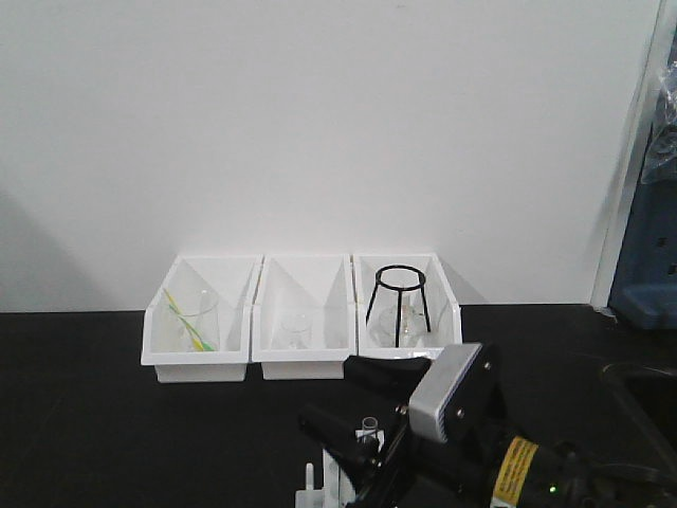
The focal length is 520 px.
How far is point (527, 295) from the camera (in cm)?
100.4
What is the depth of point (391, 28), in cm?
79.9
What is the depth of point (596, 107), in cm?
86.1
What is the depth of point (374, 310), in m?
0.973
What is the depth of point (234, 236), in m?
0.930
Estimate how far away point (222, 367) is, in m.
0.773
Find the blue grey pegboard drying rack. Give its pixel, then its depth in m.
(644, 285), 0.954 m
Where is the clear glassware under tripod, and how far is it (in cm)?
(381, 327), 91.9 cm
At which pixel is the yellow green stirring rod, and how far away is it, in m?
(200, 343), 0.861 m
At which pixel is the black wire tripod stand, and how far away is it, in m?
(401, 278), 0.957 m
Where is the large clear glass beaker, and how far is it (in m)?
(198, 314), 0.960 m
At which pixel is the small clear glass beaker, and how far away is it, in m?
(299, 326), 0.920 m
